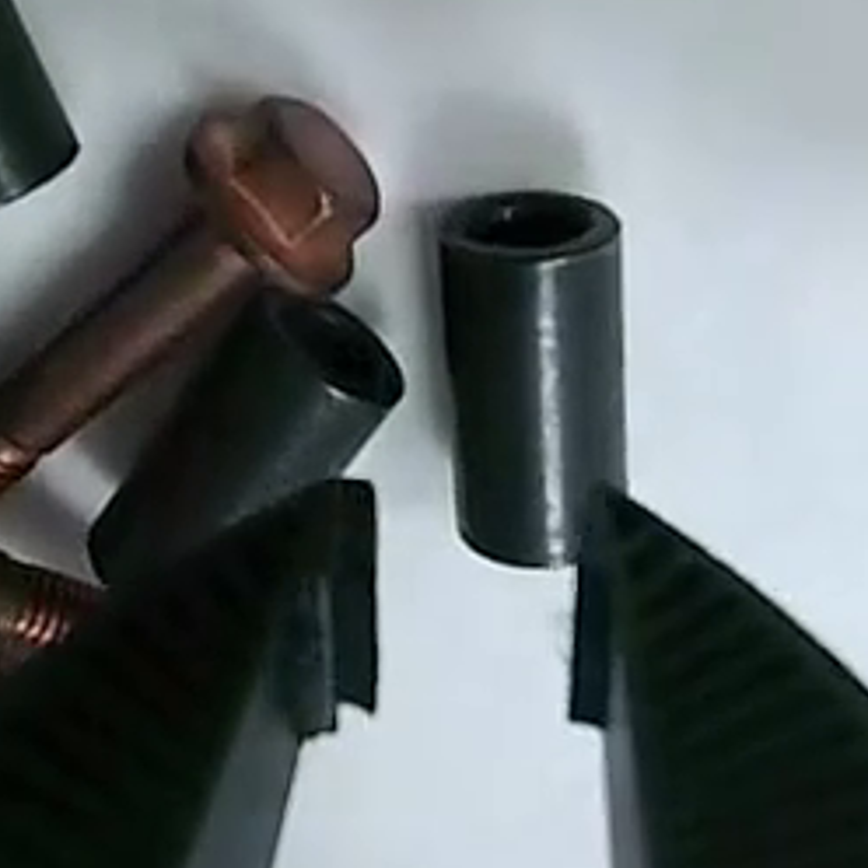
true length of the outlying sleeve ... 0.04 m
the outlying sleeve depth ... 0.14 m
